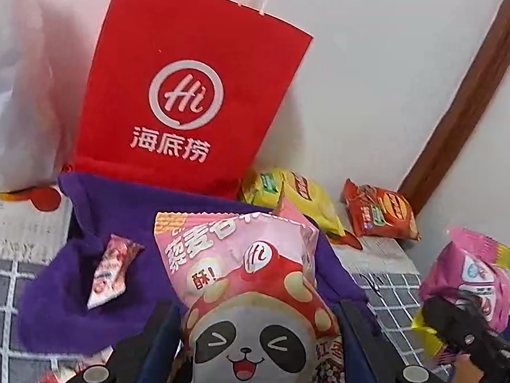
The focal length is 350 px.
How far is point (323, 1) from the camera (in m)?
0.451
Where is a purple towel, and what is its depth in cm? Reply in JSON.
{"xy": [54, 316], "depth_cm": 22.5}
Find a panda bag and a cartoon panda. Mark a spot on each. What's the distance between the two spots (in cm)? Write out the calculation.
Panda bag: pixel (259, 360), depth ≈ 9.5 cm
Cartoon panda: pixel (255, 324), depth ≈ 9.7 cm
Difference across the image ≈ 1.1 cm
Depth difference = 9.7 − 9.5 = 0.2 cm
Straight-line distance = √(difference across the image² + depth difference²) = √(1.1² + 0.2²) = 1.1 cm
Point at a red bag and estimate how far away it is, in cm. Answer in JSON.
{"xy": [192, 71], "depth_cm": 35.8}
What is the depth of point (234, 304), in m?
0.100
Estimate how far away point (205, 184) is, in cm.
45.4
